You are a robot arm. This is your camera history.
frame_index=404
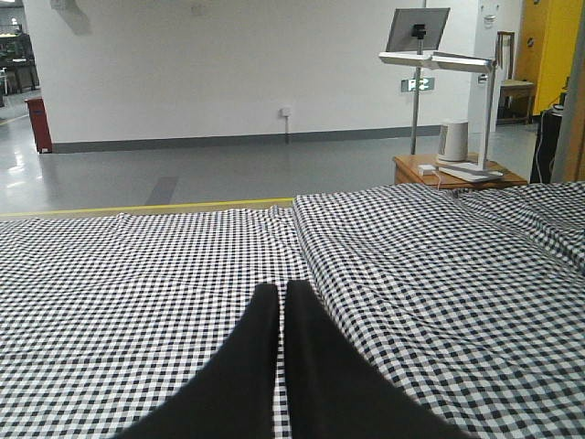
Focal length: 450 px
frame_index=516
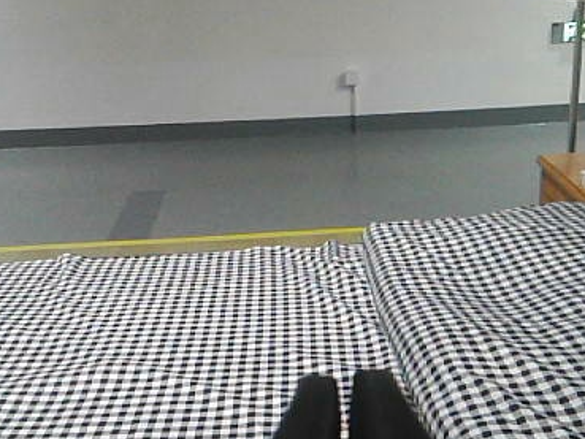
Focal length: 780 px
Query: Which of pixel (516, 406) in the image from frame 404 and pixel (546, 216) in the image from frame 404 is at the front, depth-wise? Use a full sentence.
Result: Of pixel (516, 406) in the image from frame 404 and pixel (546, 216) in the image from frame 404, nearest the camera position is pixel (516, 406) in the image from frame 404.
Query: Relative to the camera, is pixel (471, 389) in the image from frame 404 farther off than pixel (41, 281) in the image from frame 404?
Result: No.
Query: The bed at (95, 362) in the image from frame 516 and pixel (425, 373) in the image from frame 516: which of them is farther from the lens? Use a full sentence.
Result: Of the bed at (95, 362) in the image from frame 516 and pixel (425, 373) in the image from frame 516, the one with the larger depth is the bed at (95, 362) in the image from frame 516.
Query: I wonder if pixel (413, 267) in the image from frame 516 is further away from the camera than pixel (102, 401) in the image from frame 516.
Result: Yes.
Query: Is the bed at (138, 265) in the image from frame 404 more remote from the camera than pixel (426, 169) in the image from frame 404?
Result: No.
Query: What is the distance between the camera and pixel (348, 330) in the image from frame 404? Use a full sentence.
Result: The scene depth at pixel (348, 330) in the image from frame 404 is 80.5cm.
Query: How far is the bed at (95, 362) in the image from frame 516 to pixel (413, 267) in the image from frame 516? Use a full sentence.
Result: The direct distance between the bed at (95, 362) in the image from frame 516 and pixel (413, 267) in the image from frame 516 works out to 50.7cm.
